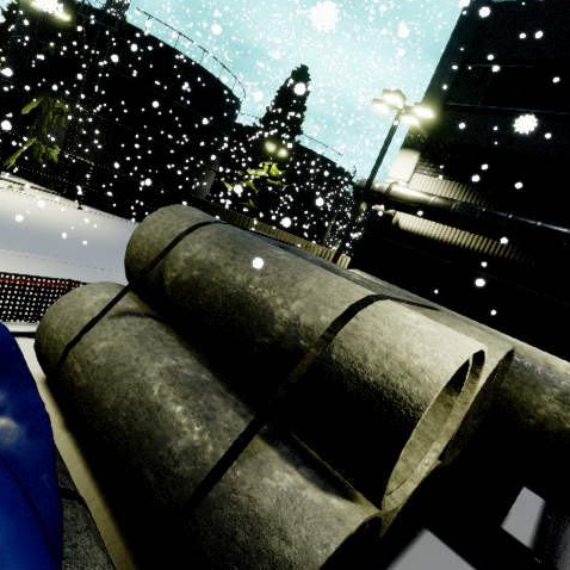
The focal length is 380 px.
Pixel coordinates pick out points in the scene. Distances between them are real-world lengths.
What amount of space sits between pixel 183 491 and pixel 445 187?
1542cm

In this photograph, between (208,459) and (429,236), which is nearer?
(208,459)

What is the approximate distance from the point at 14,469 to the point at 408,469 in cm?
423

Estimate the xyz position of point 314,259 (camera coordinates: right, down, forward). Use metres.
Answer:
(0.55, -0.52, 7.62)

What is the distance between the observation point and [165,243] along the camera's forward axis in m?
6.09

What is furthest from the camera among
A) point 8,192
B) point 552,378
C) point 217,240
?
point 8,192

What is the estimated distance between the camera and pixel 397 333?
159 inches

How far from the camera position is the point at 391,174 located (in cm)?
1703

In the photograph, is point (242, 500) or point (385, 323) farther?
point (385, 323)

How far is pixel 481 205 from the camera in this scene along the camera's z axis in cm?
1408

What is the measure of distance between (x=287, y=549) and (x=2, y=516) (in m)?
2.27

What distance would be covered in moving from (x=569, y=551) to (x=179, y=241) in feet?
24.2

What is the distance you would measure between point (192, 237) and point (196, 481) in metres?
3.55

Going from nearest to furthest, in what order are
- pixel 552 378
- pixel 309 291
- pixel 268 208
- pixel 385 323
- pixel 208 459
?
pixel 208 459 → pixel 385 323 → pixel 309 291 → pixel 552 378 → pixel 268 208

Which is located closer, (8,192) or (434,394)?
(434,394)

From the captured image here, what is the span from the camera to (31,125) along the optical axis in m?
24.2

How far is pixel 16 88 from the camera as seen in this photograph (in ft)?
80.6

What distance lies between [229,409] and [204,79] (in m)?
28.9

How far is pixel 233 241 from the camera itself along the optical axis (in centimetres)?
575

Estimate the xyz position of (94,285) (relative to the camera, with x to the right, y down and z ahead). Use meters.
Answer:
(-3.33, 0.00, 6.38)

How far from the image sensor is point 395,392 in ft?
12.0

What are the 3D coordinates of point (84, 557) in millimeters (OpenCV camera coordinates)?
(-1210, 1635, 2220)

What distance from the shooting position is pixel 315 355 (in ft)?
13.3
